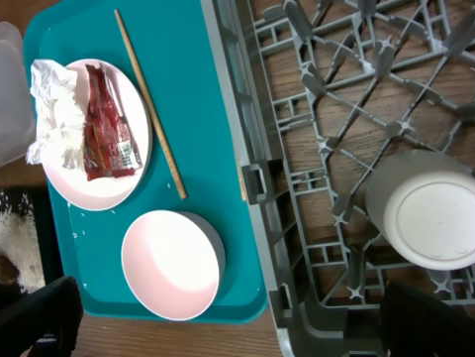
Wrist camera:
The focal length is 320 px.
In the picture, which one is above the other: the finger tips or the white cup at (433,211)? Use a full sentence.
The white cup at (433,211) appears above the finger tips in the picture.
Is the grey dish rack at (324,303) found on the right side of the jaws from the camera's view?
yes
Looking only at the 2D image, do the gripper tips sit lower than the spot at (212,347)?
No.
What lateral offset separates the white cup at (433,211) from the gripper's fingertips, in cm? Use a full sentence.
The left-right offset of the white cup at (433,211) with respect to the end effector is 11.0 cm to the right.
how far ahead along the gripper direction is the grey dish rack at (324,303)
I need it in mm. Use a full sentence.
Only counting the approach direction, the grey dish rack at (324,303) is forward of the fingertip plane by 157 mm.
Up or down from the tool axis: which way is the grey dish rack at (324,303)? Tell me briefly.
Move the gripper down.
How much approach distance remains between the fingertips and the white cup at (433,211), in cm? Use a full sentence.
Measured along the approach axis, the fingertips are short of the white cup at (433,211) by 7.9 cm.
